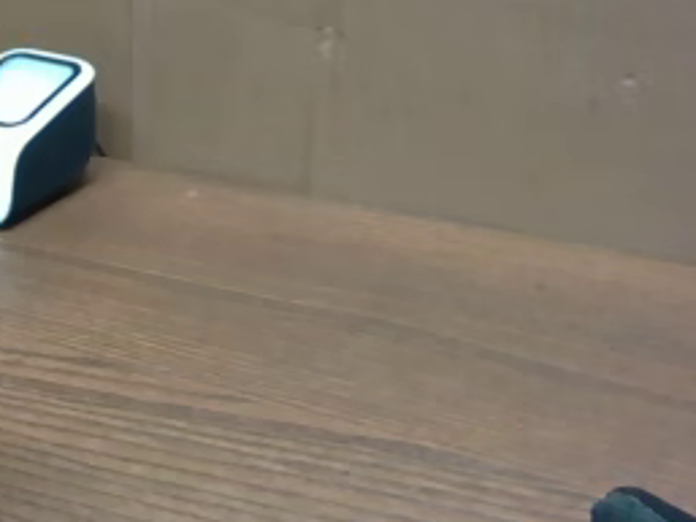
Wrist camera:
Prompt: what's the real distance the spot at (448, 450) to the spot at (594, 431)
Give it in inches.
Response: 2.9 in.

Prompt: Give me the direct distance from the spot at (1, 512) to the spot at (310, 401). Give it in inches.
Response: 6.1 in.

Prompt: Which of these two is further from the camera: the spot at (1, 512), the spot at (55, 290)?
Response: The spot at (55, 290).

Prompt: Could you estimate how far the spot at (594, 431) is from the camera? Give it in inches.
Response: 17.5 in.

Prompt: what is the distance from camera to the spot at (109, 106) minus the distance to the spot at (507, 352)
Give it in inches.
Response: 6.8 in.

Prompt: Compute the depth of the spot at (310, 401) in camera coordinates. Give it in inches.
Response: 17.0 in.

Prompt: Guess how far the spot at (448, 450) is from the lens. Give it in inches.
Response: 16.4 in.

